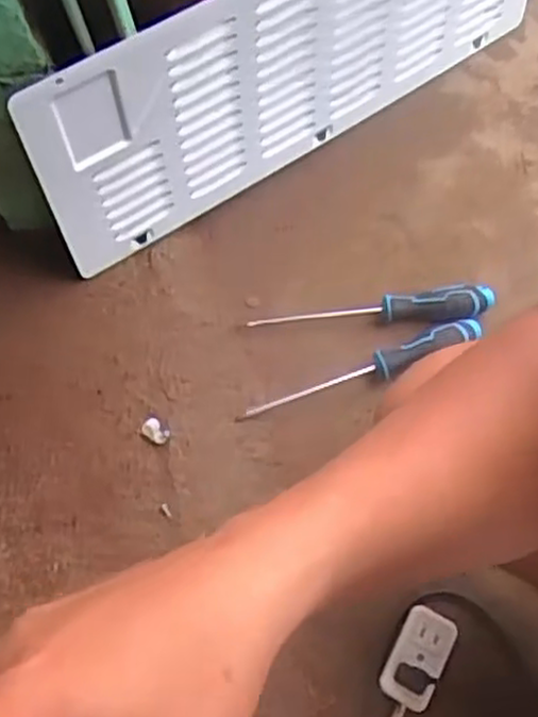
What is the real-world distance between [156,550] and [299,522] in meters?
0.465

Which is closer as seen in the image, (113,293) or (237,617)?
(237,617)

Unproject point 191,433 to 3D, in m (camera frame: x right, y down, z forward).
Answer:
(-0.075, 0.072, 0.778)

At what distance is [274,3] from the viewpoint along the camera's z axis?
669 mm

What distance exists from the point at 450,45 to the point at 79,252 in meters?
0.485

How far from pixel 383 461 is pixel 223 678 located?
0.117 metres

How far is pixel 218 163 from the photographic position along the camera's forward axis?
0.804 metres

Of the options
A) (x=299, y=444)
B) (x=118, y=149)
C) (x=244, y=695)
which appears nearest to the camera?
(x=244, y=695)

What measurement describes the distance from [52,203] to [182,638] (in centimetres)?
51.9

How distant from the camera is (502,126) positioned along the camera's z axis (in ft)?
2.993

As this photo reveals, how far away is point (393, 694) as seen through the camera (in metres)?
0.716

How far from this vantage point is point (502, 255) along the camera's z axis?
0.874 meters

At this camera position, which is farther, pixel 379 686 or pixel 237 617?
pixel 379 686

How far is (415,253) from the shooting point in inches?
34.87

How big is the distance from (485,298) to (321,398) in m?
0.198

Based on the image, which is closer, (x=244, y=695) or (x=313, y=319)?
(x=244, y=695)

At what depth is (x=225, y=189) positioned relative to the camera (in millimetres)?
838

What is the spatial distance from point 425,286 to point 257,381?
0.220m

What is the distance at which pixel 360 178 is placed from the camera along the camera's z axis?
2.944 ft

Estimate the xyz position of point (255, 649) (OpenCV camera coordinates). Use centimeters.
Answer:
(-0.5, 10.0, 28.3)

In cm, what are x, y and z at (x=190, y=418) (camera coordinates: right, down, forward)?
(-7.6, 5.8, 78.2)

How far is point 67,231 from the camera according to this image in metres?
0.747

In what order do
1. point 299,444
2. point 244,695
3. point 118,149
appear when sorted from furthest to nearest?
point 299,444, point 118,149, point 244,695
